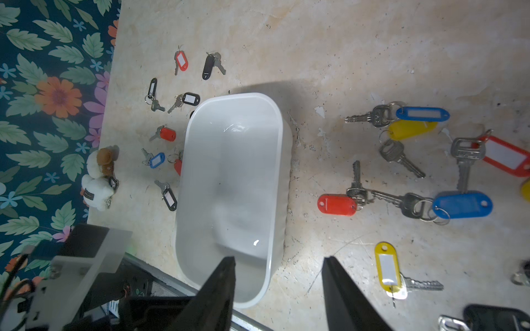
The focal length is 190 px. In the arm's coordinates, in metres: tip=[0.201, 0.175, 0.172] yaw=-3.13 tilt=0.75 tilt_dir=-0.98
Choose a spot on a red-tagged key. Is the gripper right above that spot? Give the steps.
Red-tagged key: at (334, 203)
Going straight down, the gripper lands at: (329, 222)
Error right in the image ≈ 0.007 m
Error up in the image ≈ 0.022 m
Image right, in the arm's axes = (cos(yaw), sin(yaw)) = (cos(-3.13), sin(-3.13)) = (-1.000, -0.012)
Image up, in the arm's axes = (-sin(yaw), cos(yaw)) = (0.012, -1.000)
Move = error right × image right + error up × image up = 0.007 × (-1.000, -0.012) + 0.022 × (0.012, -1.000) = (-0.007, -0.022) m
New position = tip + move = (0.201, 0.175) + (-0.007, -0.022) = (0.194, 0.153) m
Length of the move = √((-0.007)² + (-0.022)²) = 0.023 m
Lined up (within 0.02 m)? 0.023 ≥ 0.02, so no
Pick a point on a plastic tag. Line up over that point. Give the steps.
Plastic tag: at (470, 205)
Going straight down, the gripper lands at: (329, 222)
Error right in the image ≈ 0.136 m
Error up in the image ≈ 0.024 m
Image right, in the arm's axes = (cos(yaw), sin(yaw)) = (cos(-3.13), sin(-3.13)) = (-1.000, -0.012)
Image up, in the arm's axes = (-sin(yaw), cos(yaw)) = (0.012, -1.000)
Move = error right × image right + error up × image up = 0.136 × (-1.000, -0.012) + 0.024 × (0.012, -1.000) = (-0.136, -0.026) m
New position = tip + move = (0.201, 0.175) + (-0.136, -0.026) = (0.065, 0.149) m
Length of the move = √((-0.136)² + (-0.026)²) = 0.138 m
Lined up already (within 0.02 m)? 0.138 ≥ 0.02, so no
